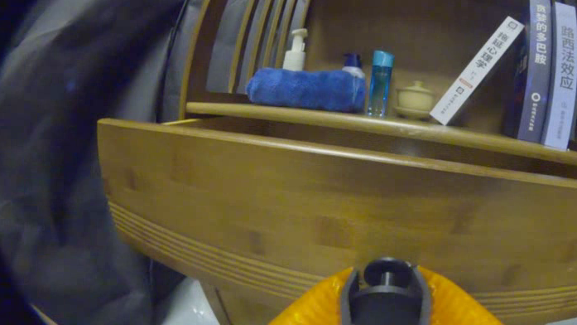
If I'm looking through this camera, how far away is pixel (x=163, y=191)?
Approx. 201 mm.
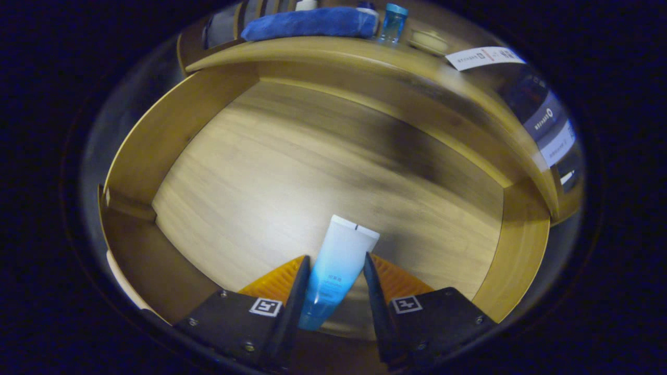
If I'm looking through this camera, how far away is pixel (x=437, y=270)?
Approx. 145 mm.
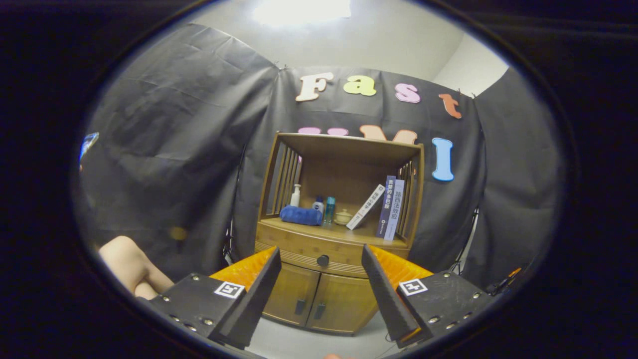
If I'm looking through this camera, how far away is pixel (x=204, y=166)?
Approx. 658 mm.
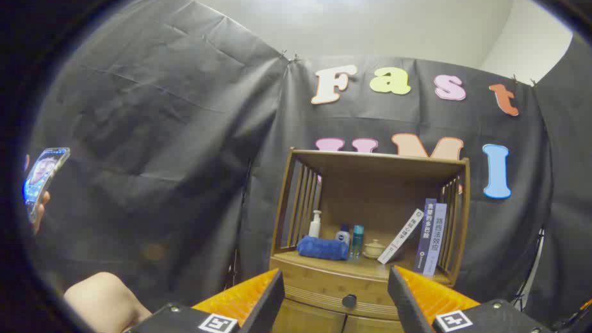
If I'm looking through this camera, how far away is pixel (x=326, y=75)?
Approx. 1294 mm.
